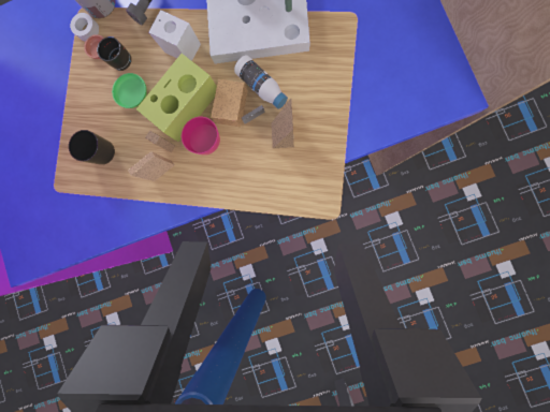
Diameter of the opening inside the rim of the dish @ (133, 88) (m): 0.07 m
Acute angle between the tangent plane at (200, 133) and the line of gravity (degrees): 89°
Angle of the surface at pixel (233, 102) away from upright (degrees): 89°
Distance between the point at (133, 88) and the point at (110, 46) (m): 0.10 m
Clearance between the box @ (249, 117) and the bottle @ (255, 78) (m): 0.01 m
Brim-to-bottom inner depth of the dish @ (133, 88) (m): 0.01 m
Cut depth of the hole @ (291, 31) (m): 0.01 m
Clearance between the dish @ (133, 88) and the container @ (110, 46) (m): 0.02 m
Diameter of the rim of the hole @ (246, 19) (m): 0.02 m
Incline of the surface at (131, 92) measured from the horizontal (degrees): 0°
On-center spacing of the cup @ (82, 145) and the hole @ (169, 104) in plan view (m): 0.20 m
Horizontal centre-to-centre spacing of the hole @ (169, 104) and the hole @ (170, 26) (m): 0.16 m
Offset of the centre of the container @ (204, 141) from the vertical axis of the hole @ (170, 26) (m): 0.22 m
